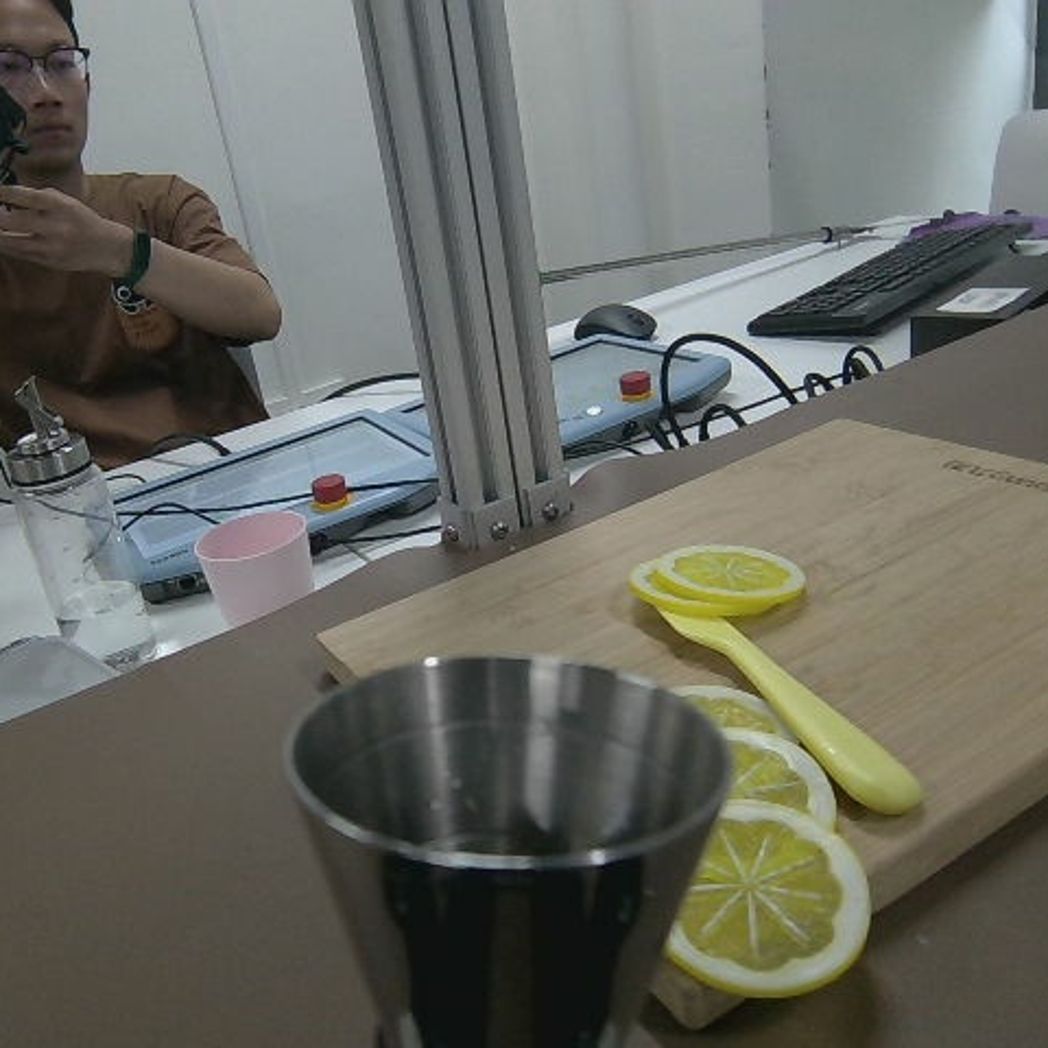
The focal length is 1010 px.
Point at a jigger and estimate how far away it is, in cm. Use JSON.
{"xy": [511, 813], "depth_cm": 18.3}
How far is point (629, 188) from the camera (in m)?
2.536
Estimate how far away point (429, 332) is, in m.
0.486
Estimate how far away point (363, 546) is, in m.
0.822
